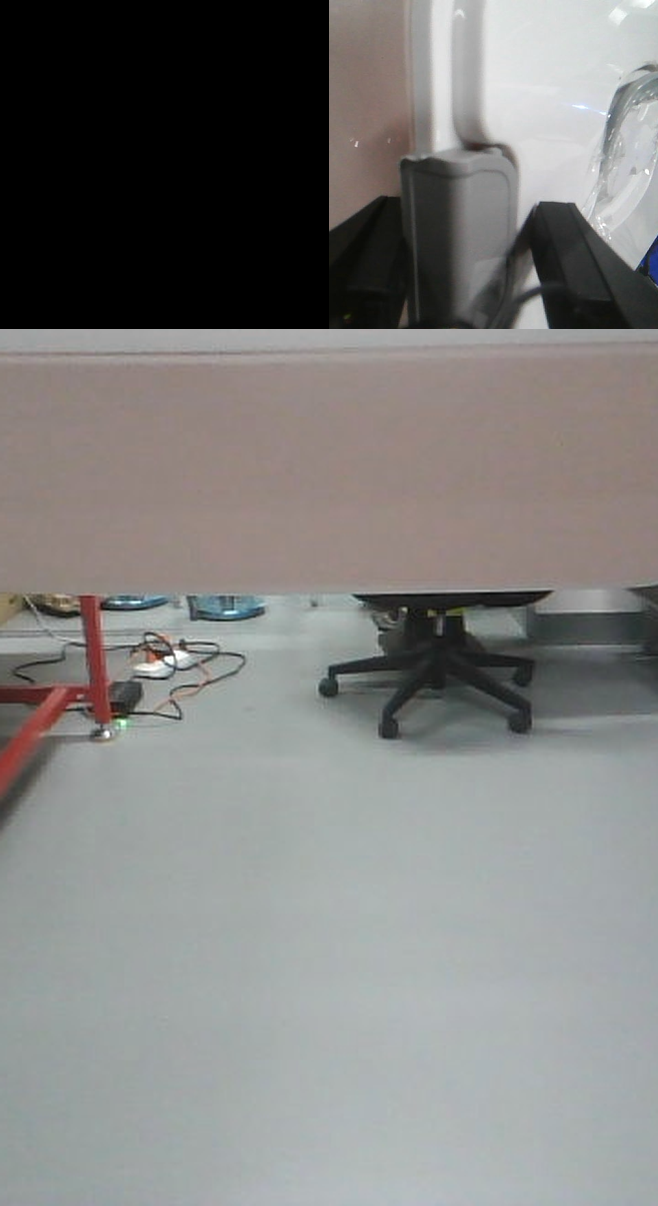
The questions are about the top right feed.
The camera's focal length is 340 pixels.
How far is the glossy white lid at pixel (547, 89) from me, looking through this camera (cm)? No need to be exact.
12
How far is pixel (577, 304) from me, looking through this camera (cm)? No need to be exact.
7
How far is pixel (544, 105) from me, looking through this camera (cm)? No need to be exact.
12
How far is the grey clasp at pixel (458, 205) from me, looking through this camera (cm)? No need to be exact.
8
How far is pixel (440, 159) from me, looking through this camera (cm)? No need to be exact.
8
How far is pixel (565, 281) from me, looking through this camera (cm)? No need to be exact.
8
